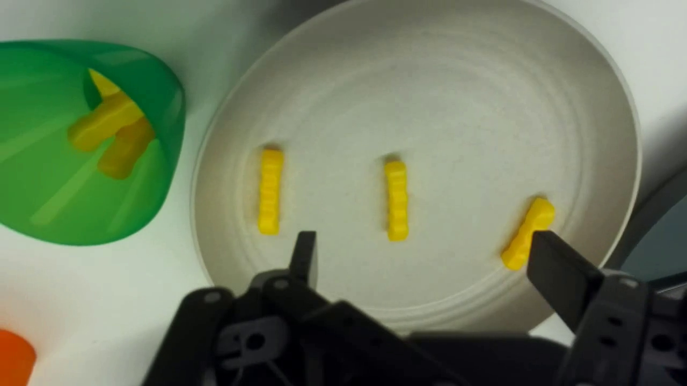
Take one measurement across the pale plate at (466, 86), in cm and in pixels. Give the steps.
Actual span: about 23.0 cm
Edge pixels: (198, 166), (637, 166)
Span in the image = 637 - 198 = 439 px
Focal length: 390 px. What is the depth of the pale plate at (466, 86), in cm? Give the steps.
Depth = focal length * actual span / span in the image = 390 * 23.0 / 439 = 20.4 cm
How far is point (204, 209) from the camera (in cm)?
21.2
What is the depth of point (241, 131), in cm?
20.6
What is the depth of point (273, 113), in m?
0.210
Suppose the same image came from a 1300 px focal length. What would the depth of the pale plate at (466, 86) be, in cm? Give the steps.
Depth = focal length * actual span / span in the image = 1300 * 23.0 / 439 = 68.1 cm
